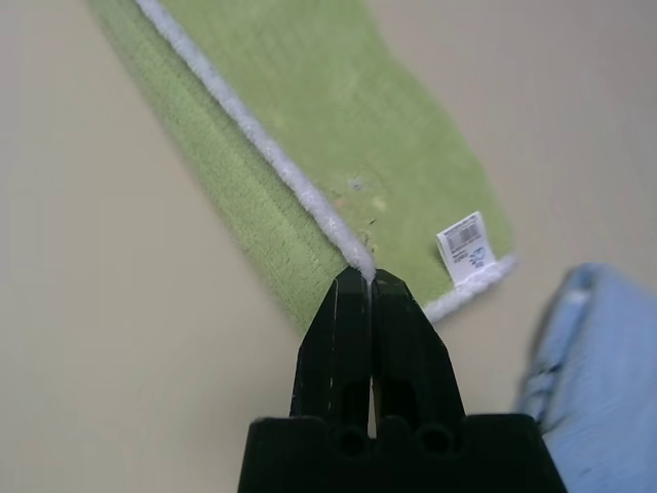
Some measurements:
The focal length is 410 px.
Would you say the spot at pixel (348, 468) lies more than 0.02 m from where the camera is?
yes

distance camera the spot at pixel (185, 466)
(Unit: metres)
0.183 m

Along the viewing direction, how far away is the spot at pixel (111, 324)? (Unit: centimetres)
19.3 cm

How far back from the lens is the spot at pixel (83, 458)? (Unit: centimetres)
17.2 cm

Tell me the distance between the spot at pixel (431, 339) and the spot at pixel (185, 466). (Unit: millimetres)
147 mm

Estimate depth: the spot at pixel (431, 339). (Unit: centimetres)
9.3 cm

